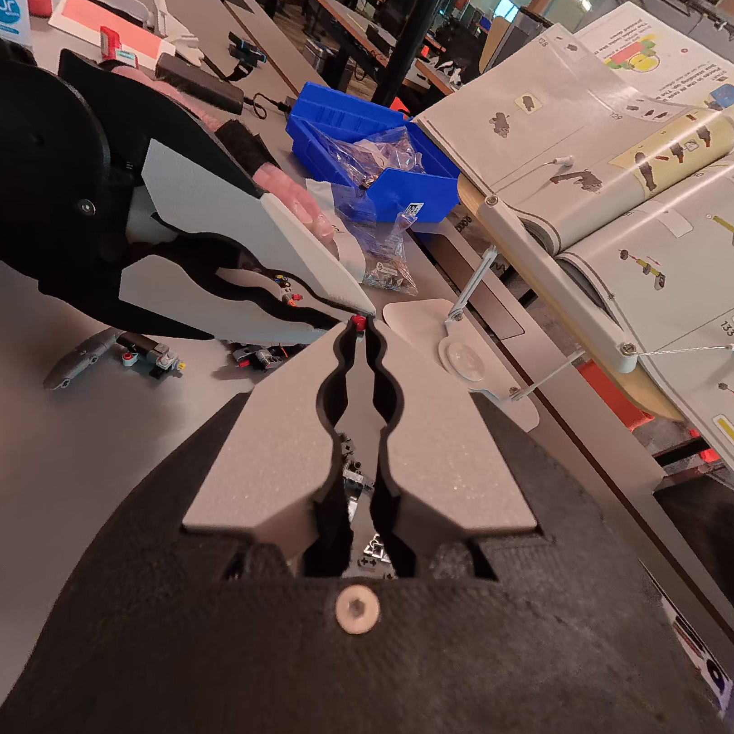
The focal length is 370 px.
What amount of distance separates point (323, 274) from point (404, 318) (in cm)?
34.5

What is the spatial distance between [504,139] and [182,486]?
1.538ft

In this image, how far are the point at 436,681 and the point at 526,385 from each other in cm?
55.0

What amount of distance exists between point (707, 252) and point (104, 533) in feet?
1.420

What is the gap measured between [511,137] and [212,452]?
0.463m

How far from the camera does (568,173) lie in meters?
0.362

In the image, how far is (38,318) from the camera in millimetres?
264

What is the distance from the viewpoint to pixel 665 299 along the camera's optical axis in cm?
31.0

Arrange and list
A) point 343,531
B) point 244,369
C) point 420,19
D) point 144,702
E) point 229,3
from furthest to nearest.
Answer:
point 229,3 → point 420,19 → point 244,369 → point 343,531 → point 144,702

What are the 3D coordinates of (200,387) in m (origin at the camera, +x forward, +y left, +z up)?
(0.296, 0.136, -0.016)

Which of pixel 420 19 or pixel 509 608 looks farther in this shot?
pixel 420 19

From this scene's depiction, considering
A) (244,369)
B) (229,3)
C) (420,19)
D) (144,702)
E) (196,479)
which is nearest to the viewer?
(144,702)

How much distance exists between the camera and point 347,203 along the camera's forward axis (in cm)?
53.2

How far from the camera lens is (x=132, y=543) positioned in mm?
61

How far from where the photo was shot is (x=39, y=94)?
114 millimetres

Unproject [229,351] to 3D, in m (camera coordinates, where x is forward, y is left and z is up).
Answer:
(0.329, 0.125, 0.015)

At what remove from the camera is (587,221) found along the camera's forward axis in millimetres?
335

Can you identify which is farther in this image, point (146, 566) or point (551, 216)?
point (551, 216)

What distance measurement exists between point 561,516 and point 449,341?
1.451 ft

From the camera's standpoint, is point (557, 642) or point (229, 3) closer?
point (557, 642)

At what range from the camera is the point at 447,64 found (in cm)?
199.2

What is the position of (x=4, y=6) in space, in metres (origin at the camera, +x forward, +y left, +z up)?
(0.408, 0.425, 0.423)

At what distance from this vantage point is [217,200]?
5.21 inches
